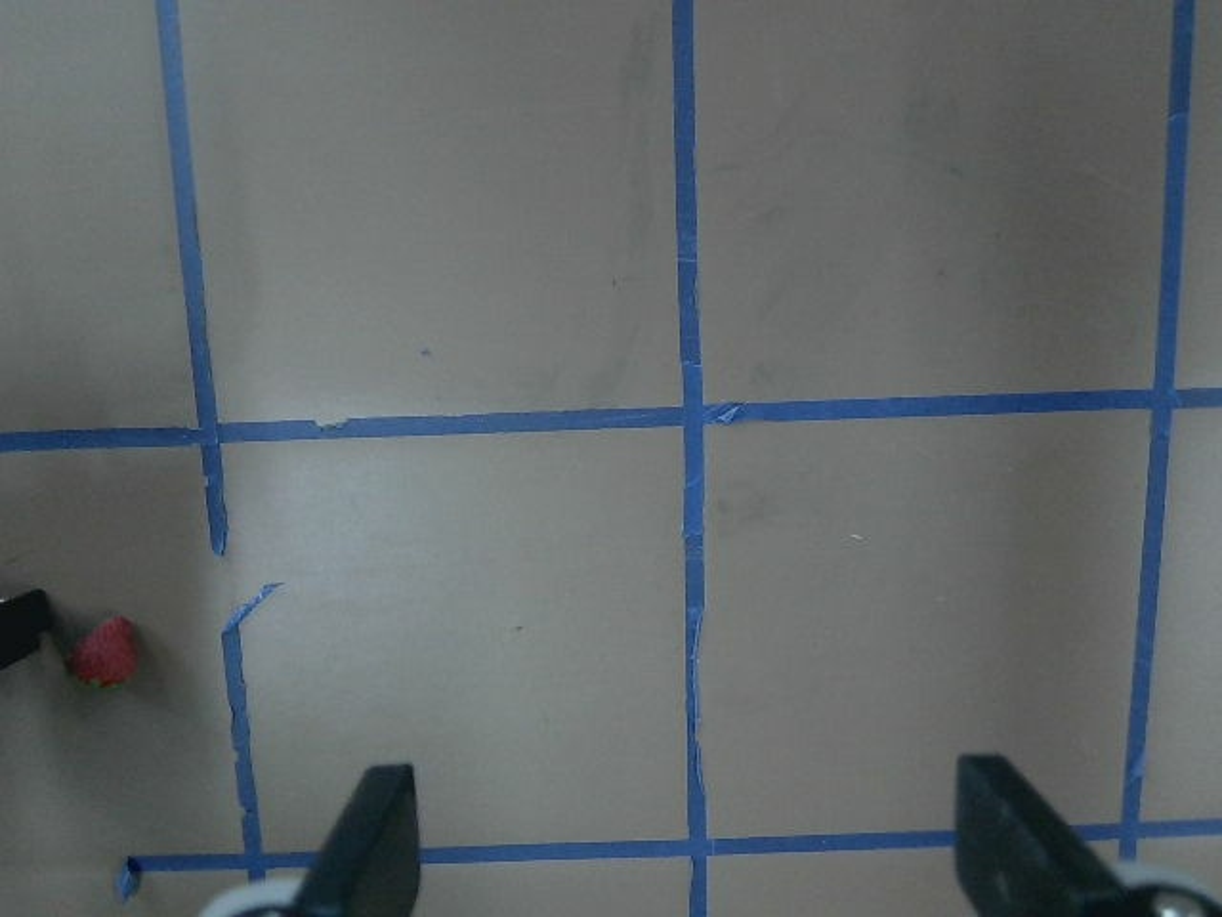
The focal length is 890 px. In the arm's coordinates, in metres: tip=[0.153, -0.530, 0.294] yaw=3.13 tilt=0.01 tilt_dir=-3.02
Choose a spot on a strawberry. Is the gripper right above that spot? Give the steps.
Strawberry: pixel (104, 658)
Where the gripper would land: (639, 515)
Offset right in the picture ~ -0.268 m
Offset up in the picture ~ -0.062 m
Picture right, in the arm's axes = (cos(yaw), sin(yaw)) = (cos(3.13), sin(3.13)) = (-1.000, 0.012)
Picture up, in the arm's axes = (-sin(yaw), cos(yaw)) = (-0.012, -1.000)
Move = offset right * picture right + offset up * picture up = -0.268 * (-1.000, 0.012) + (-0.062) * (-0.012, -1.000) = (0.269, 0.059) m
Goal = tip + move = (0.153, -0.530) + (0.269, 0.059) = (0.422, -0.471) m
Length of the move = sqrt(0.269**2 + 0.059**2) = 0.275 m
Lined up (within 0.02 m)? 0.275 >= 0.02, so no
